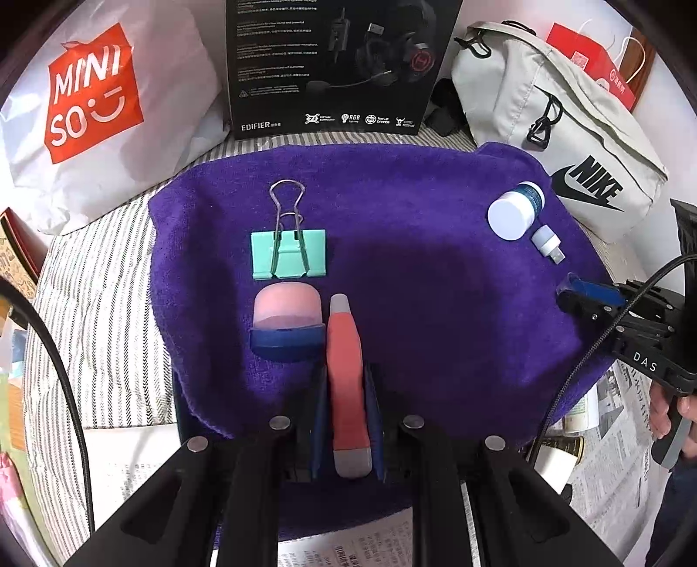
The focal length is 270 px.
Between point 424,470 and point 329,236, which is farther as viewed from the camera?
point 329,236

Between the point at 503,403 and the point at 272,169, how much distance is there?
0.683 feet

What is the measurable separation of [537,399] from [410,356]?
3.73 inches

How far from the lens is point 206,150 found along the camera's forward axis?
0.670 ft

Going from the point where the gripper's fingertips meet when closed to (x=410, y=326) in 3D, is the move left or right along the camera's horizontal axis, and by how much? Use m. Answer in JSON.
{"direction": "right", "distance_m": 0.037}

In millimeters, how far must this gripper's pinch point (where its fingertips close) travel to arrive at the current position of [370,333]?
26

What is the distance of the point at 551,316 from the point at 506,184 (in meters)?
0.136

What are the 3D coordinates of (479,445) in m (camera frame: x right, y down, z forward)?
(0.041, 0.043, 0.065)

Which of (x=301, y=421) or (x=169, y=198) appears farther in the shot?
(x=169, y=198)

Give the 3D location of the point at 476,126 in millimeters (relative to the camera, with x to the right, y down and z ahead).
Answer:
(164, -219, 250)

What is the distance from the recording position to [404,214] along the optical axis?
7.37 inches

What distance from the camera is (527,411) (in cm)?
12.6

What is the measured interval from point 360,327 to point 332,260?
0.045 m

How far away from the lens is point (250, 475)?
5.3 centimetres

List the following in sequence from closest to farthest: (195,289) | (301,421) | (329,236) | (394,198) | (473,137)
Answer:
1. (301,421)
2. (195,289)
3. (329,236)
4. (394,198)
5. (473,137)

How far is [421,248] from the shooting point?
0.570ft

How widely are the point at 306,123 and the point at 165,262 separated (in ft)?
0.674

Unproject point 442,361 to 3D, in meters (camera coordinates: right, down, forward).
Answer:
(0.054, 0.032, 0.139)

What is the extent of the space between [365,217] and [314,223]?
0.118 ft

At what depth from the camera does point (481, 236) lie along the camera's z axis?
19.0cm

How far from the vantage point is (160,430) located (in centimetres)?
10.5

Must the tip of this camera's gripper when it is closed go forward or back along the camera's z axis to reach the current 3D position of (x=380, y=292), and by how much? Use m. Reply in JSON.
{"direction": "forward", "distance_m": 0.023}

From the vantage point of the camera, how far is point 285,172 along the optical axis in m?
0.163

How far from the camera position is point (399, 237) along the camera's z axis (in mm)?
175

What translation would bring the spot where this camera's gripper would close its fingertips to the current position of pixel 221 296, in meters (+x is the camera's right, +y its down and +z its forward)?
(-0.065, -0.038, 0.000)

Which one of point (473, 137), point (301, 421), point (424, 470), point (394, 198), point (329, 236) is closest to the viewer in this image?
point (424, 470)

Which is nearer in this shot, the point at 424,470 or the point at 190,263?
the point at 424,470
